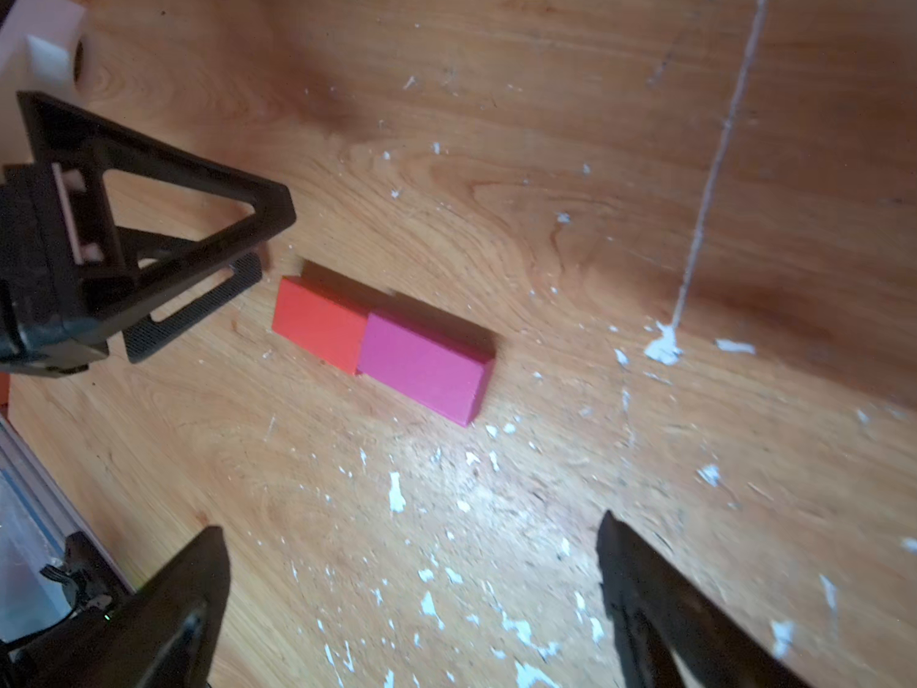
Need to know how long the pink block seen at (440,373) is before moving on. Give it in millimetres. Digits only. 63
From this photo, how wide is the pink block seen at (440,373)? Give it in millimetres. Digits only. 30
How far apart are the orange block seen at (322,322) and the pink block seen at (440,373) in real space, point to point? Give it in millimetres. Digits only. 70
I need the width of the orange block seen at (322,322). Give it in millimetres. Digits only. 32
